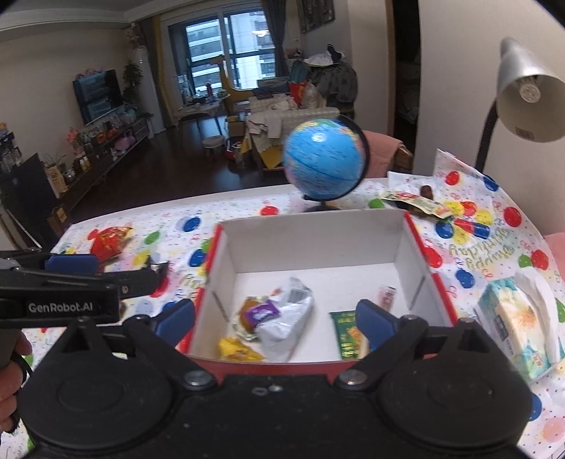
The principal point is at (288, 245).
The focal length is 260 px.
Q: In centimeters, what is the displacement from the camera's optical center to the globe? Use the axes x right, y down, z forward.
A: 7.0, -12.3, 36.8
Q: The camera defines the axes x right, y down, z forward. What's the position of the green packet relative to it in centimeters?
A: 9.3, 12.5, 31.1
